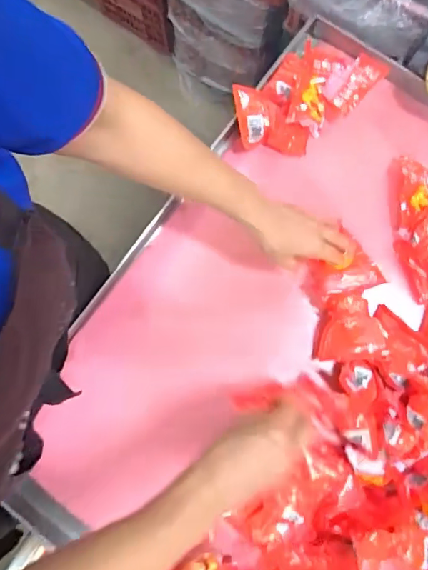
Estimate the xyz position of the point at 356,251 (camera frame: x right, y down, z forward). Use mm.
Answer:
(203, -51, 665)

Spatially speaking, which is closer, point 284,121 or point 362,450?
point 362,450

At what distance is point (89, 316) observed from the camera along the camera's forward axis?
687mm

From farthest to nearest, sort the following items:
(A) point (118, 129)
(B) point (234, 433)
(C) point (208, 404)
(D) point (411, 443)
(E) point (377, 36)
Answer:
(E) point (377, 36) → (C) point (208, 404) → (D) point (411, 443) → (B) point (234, 433) → (A) point (118, 129)

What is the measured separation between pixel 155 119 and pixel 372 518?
531 mm

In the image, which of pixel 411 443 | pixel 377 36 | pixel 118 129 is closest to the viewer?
pixel 118 129

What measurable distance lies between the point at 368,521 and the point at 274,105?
1.869 ft

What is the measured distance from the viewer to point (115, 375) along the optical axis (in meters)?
0.681

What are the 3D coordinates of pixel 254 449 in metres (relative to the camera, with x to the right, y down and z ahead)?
(0.039, 0.151, 0.484)

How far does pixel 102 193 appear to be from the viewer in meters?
0.856

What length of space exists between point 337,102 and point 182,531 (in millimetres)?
583

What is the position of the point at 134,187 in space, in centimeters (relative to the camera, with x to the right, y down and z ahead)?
(-14.7, -18.4, 86.4)

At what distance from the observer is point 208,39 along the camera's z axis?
1285 millimetres

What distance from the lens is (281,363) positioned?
677 mm

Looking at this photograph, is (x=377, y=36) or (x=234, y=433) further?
(x=377, y=36)

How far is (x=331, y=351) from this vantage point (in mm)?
656

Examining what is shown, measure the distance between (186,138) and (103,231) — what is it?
0.451 meters

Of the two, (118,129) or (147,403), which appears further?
(147,403)

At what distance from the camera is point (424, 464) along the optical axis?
2.225 feet

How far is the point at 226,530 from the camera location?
670mm

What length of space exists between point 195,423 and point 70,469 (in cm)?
16.4

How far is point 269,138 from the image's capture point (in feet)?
2.301

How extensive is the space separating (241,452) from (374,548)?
0.743ft
